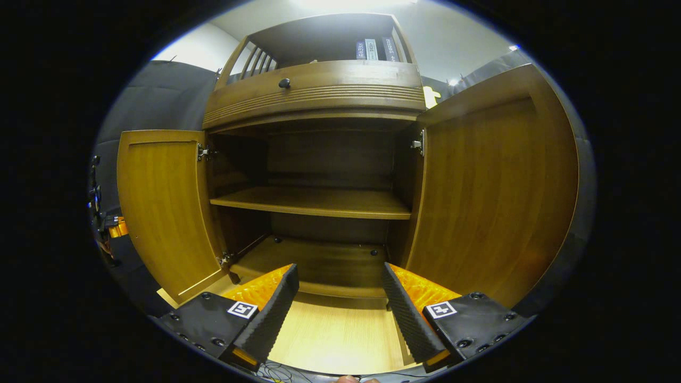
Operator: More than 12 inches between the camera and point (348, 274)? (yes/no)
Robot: yes
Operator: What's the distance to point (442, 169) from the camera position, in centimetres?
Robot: about 20.4 centimetres
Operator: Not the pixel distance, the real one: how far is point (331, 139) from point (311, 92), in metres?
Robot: about 0.358 metres
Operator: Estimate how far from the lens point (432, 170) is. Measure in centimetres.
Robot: about 23.7 centimetres
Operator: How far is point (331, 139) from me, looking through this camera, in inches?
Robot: about 25.0 inches
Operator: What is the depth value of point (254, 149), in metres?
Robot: about 0.574 metres
